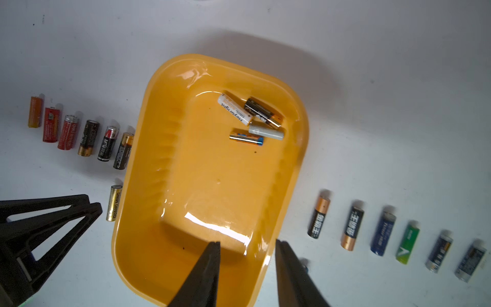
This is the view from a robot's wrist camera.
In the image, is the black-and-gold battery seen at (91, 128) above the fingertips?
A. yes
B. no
A
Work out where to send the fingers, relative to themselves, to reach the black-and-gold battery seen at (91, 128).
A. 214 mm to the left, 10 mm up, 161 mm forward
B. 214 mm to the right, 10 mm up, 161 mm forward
A
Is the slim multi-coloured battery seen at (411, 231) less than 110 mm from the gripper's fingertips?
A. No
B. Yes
A
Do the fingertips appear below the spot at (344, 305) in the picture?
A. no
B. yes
A
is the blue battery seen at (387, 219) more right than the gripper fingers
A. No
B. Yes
B
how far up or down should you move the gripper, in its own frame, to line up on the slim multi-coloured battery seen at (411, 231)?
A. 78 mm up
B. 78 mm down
B
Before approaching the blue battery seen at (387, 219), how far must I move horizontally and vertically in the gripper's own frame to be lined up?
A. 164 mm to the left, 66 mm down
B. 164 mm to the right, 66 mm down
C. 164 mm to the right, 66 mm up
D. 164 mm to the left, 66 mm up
B
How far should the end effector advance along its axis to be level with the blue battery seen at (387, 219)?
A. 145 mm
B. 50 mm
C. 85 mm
C
